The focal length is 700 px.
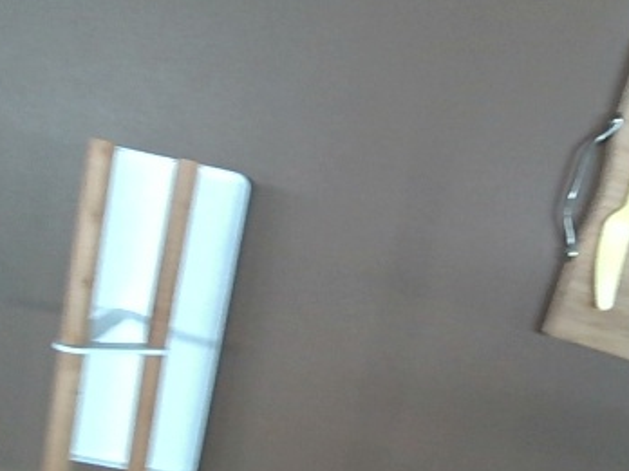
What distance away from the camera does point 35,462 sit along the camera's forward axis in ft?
1.81

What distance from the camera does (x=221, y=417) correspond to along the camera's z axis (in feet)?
1.79

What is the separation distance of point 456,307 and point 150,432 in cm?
24.4

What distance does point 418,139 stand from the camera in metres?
0.54

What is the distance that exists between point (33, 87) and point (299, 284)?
236 millimetres

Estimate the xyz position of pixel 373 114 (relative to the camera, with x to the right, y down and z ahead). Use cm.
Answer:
(4.5, -9.0, 53.5)

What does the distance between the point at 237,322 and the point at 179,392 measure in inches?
2.71

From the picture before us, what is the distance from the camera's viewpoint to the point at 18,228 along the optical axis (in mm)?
544

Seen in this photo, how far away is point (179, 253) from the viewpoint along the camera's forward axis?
0.44m

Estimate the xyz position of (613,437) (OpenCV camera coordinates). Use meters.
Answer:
(0.247, 0.167, 0.542)

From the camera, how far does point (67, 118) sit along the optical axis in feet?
1.77

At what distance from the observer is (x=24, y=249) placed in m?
0.54

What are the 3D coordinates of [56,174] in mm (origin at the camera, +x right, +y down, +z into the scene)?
(-186, -43, 541)

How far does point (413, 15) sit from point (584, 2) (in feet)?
0.43

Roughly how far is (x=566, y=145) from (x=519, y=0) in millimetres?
113

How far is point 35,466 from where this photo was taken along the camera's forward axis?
1.810ft

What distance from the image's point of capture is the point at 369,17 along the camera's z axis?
532 mm

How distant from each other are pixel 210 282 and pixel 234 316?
3.3 cm
